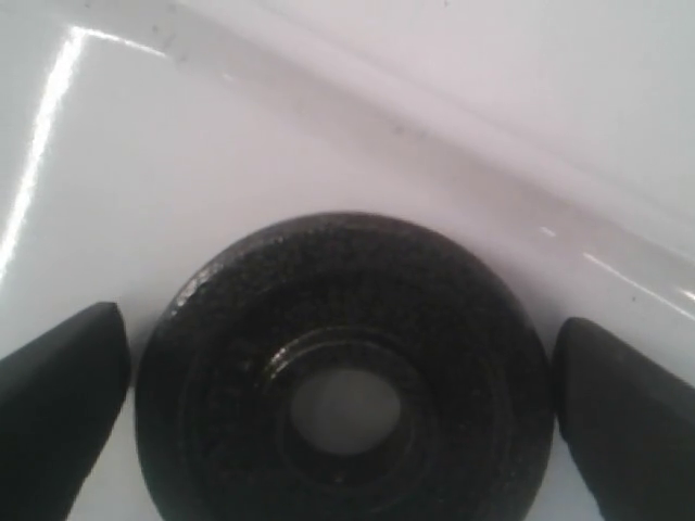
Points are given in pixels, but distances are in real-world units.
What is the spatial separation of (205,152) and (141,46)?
0.026 m

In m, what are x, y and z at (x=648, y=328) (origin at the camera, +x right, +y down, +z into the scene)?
(0.068, 0.021, 0.122)

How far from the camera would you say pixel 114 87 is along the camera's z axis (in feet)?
0.384

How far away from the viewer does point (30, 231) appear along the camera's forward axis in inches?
4.66

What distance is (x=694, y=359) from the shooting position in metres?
0.122

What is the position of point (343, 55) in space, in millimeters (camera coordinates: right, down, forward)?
(-1, -39, 116)

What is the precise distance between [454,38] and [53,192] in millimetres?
94

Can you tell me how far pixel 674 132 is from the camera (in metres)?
0.120

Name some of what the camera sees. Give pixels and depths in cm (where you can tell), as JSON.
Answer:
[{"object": "black plate", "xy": [348, 327]}, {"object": "white tray", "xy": [218, 163], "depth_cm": 11.9}]

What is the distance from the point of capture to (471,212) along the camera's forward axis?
0.120 m

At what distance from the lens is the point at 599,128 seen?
119 millimetres

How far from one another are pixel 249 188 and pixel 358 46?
0.039m

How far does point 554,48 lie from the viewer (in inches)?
4.68

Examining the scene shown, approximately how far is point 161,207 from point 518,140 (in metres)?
0.080

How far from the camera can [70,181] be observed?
118mm
